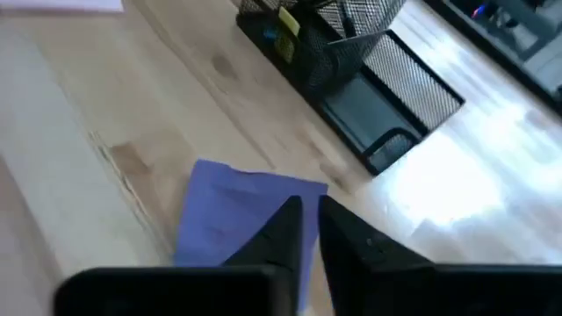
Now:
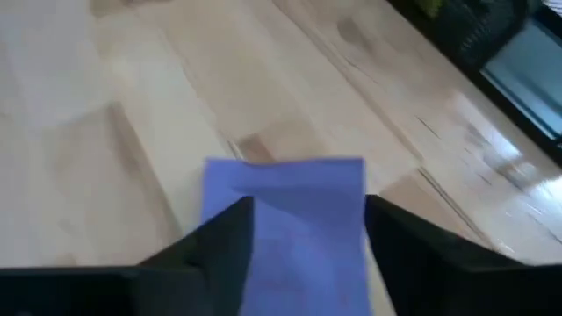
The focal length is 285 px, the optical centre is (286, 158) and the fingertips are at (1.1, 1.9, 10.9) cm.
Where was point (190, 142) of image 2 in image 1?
[58, 146]
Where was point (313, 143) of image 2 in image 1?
[184, 152]
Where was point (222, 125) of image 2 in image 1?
[95, 133]
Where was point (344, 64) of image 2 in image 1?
[216, 91]
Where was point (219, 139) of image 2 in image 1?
[91, 145]
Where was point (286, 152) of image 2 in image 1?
[156, 159]
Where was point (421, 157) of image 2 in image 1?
[274, 166]
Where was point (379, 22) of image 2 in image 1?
[248, 62]
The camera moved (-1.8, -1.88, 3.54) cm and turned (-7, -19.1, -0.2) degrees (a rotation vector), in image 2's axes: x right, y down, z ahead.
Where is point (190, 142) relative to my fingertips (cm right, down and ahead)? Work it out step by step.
Match in image 1: (58, 146)
Lens distortion: small
Corrected for the turn = (58, 146) rotated by (7, 19.1, 0.2) degrees = (183, 115)
Parallax in y = 115 − 142 = -27 px
Pixels from centre = 115 − 158 = -43 px
Depth = (focal length × move down − pixels from centre × move ahead) / parallax = (285 × (-1.88) − (-43) × 3.54) / (-27) = (-535.8 − (-152.22)) / (-27) = -383.58 / (-27) = 14.2 cm
Right of the camera = (x − centre x) × depth / focal length = (190 − 286) × 14.2 / 285 = -4.8 cm
Down from the camera = (y − centre y) × depth / focal length = (142 − 158) × 14.2 / 285 = -0.8 cm
From the fingertips = (right, down, depth) − fingertips = (-4.8, -0.8, 14.2) − (1.1, 1.9, 10.9) = (-5.9, -2.7, 3.3) cm
If I closed now, would that point be between the fingertips? no
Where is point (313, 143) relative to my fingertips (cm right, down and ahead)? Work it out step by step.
Match in image 1: (184, 152)
Lens distortion: small
Corrected for the turn = (184, 152) rotated by (7, 19.1, 0.2) degrees = (283, 118)
Parallax in x = 283 − 313 = -30 px
Pixels from centre = 283 − 286 = -3 px
Depth = (focal length × move right − pixels from centre × move ahead) / parallax = (285 × (-1.8) − (-3) × 3.54) / (-30) = (-513 − (-10.62)) / (-30) = -502.38 / (-30) = 16.7 cm
Right of the camera = (x − centre x) × depth / focal length = (313 − 286) × 16.7 / 285 = 1.6 cm
Down from the camera = (y − centre y) × depth / focal length = (143 − 158) × 16.7 / 285 = -0.9 cm
From the fingertips = (right, down, depth) − fingertips = (1.6, -0.9, 16.7) − (1.1, 1.9, 10.9) = (0.5, -2.8, 5.8) cm
If I closed now, would that point be between the fingertips? no
